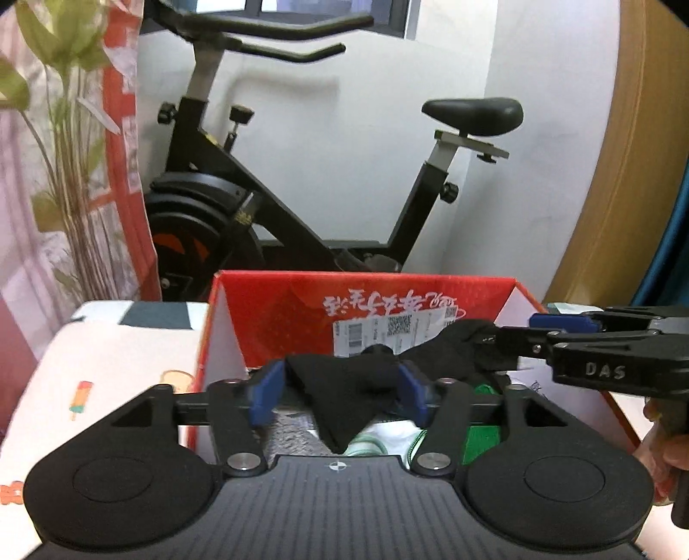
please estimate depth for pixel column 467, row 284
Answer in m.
~0.303 m
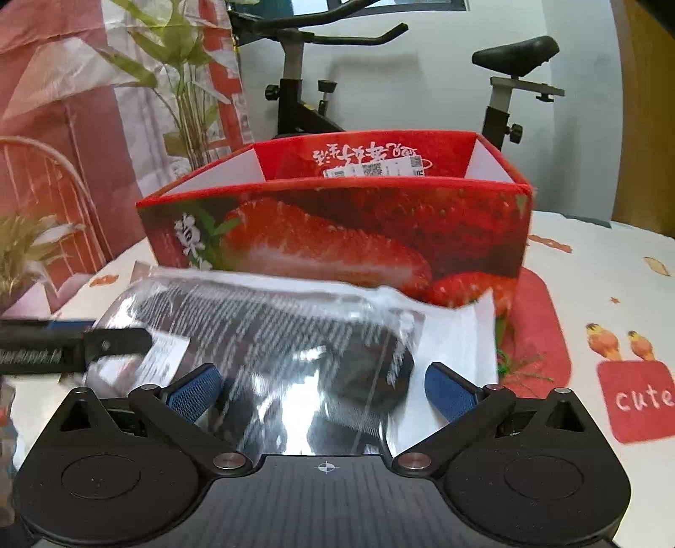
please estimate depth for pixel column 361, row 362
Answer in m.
~0.143 m
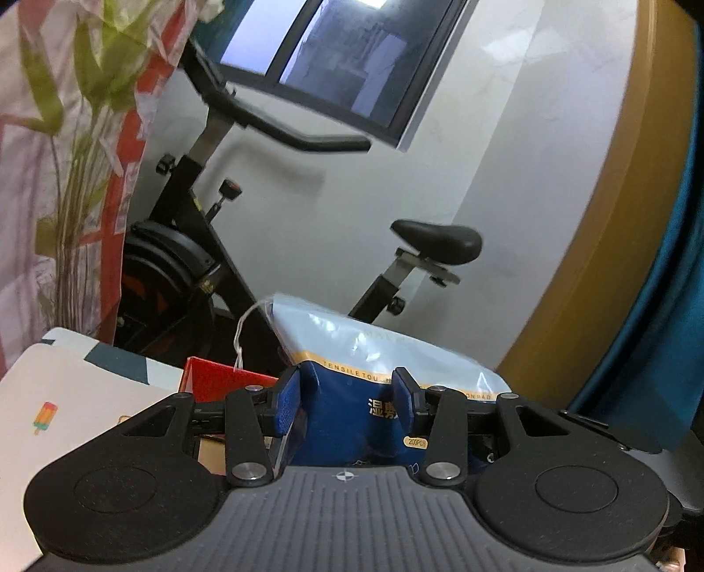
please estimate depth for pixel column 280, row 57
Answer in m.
~0.915 m
